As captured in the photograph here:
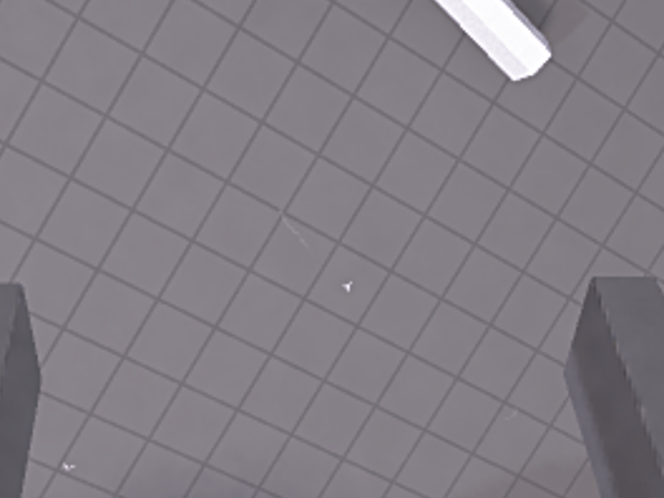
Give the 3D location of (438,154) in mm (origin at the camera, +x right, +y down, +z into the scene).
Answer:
(20, -18, 200)

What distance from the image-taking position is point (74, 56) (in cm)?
17.4

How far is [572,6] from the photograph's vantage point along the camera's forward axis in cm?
19.8

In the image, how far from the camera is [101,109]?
0.18 meters

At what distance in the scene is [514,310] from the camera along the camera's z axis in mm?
215

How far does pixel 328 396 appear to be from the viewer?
0.21m

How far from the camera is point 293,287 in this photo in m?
0.20

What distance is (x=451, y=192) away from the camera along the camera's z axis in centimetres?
20.3

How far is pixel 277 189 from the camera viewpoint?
0.630 feet

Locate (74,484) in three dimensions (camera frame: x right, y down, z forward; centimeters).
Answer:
(-4.8, 4.4, 19.8)

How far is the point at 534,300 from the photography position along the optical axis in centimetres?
21.5

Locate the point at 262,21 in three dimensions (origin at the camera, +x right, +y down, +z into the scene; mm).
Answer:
(-12, -40, 182)
